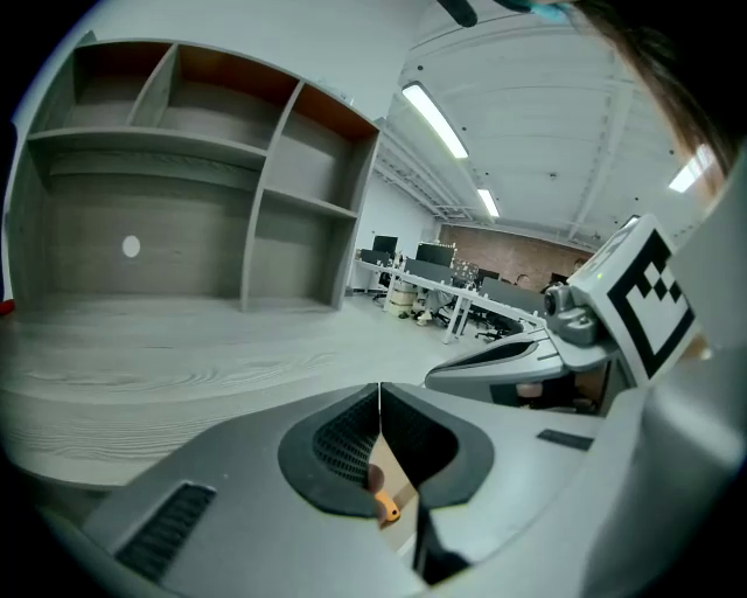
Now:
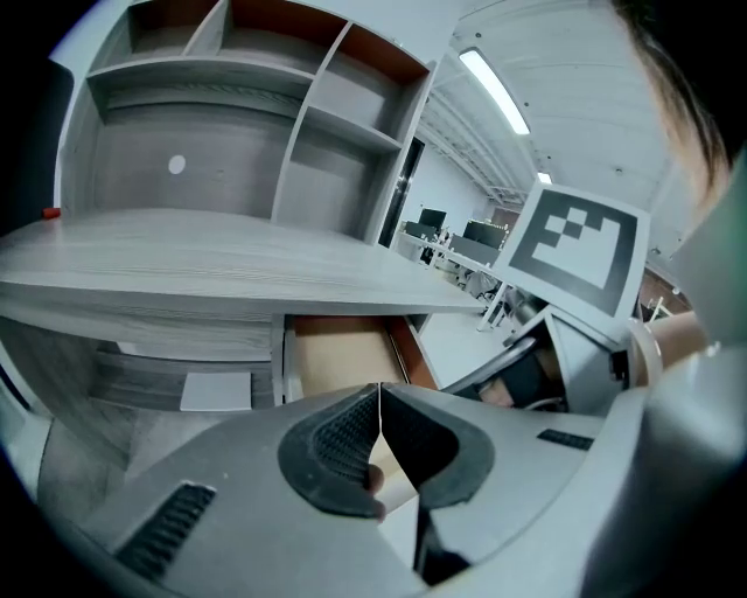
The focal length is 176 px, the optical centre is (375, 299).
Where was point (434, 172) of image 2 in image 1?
[382, 198]
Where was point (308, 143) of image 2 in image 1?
[266, 214]
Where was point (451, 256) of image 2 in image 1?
[407, 278]
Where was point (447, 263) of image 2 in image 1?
[405, 285]
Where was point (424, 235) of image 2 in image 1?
[379, 261]
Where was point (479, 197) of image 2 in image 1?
[425, 217]
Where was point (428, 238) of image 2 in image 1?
[384, 264]
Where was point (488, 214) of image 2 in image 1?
[436, 231]
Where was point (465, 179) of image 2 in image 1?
[411, 202]
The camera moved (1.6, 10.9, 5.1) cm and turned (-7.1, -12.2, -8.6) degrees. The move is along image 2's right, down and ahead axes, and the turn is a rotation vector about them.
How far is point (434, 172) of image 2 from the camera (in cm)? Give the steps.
In image 1: (382, 198)
Lens distortion: too large to triangulate
Depth by eye ≈ 307.6 cm
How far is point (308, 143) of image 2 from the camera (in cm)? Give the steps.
In image 1: (266, 214)
Lens distortion: too large to triangulate
Depth by eye ≈ 36.3 cm
